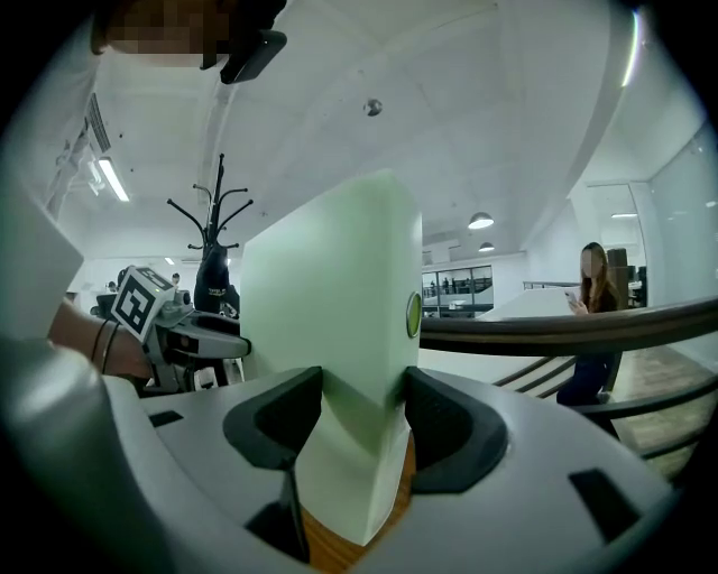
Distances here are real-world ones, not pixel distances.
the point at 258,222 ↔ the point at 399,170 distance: 4.00 meters
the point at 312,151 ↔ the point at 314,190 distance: 1.15 meters
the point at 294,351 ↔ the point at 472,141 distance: 3.79 meters
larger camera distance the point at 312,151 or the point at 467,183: the point at 467,183
